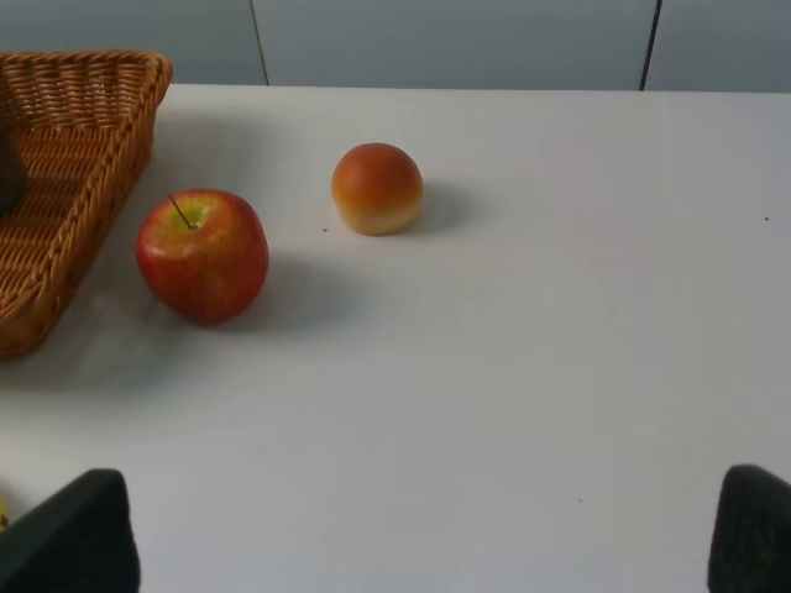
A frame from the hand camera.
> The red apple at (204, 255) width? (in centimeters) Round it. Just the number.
8
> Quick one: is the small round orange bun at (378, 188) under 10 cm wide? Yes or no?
Yes
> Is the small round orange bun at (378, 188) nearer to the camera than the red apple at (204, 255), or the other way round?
red apple
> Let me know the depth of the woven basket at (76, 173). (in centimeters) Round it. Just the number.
59
